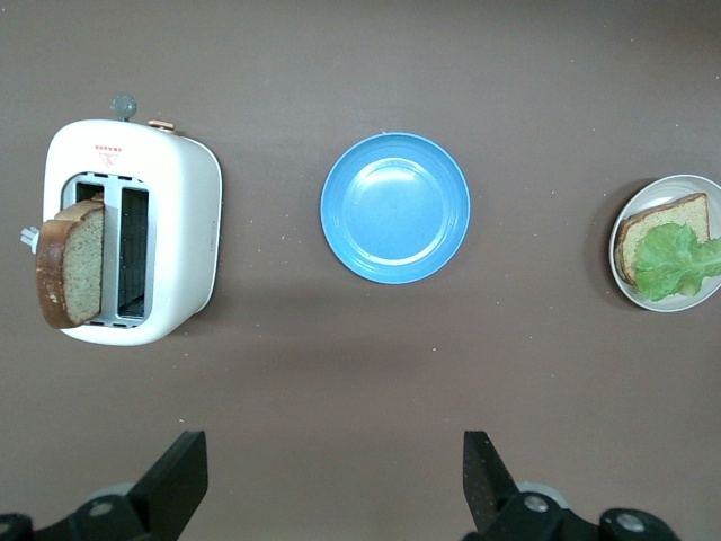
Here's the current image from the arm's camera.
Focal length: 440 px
Prompt: Rotate the picture 90 degrees clockwise: which edge, top or bottom, is the toaster now closer to?
Response: top

Prompt: If the camera image were accidentally flipped horizontally once, which side of the gripper would the toaster be on, right or left?
Response: right

